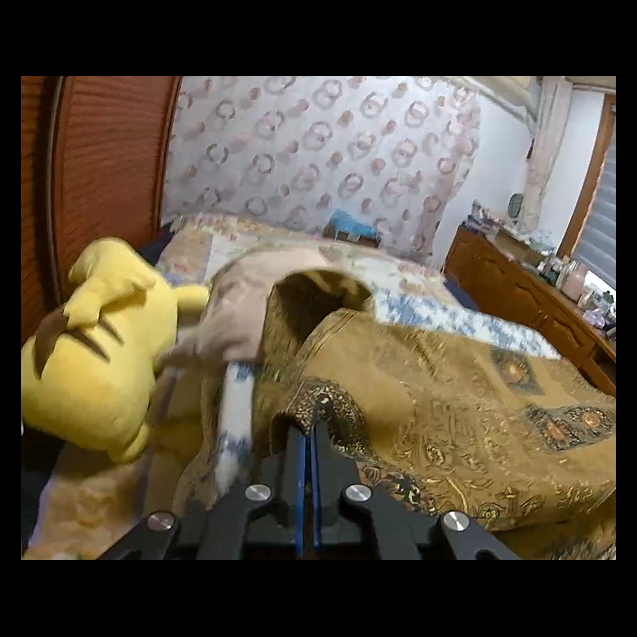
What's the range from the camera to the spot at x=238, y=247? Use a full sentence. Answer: The spot at x=238, y=247 lies at roughly 49.2 inches from the camera.
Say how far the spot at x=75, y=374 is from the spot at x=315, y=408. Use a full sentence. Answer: distance from the spot at x=75, y=374 to the spot at x=315, y=408 is roughly 14.6 inches
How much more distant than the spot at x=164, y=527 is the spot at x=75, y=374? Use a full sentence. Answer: The spot at x=75, y=374 sits deeper in the scene than the spot at x=164, y=527, by 10.1 inches.
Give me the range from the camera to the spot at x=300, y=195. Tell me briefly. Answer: The depth of the spot at x=300, y=195 is 82.9 inches.
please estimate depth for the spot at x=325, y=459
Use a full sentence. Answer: Measured from the camera, the spot at x=325, y=459 is 3.5 inches away.
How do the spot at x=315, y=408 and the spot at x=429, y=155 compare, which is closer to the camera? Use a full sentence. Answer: Looking at the spot at x=315, y=408 and the spot at x=429, y=155, the camera sits closer to the spot at x=315, y=408.
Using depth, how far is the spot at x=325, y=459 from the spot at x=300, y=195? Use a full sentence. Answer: The direct distance between the spot at x=325, y=459 and the spot at x=300, y=195 works out to 87.2 inches.
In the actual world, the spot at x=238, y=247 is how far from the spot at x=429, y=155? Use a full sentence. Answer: In the real scene, the spot at x=238, y=247 and the spot at x=429, y=155 are separated by 65.1 inches, point to point.
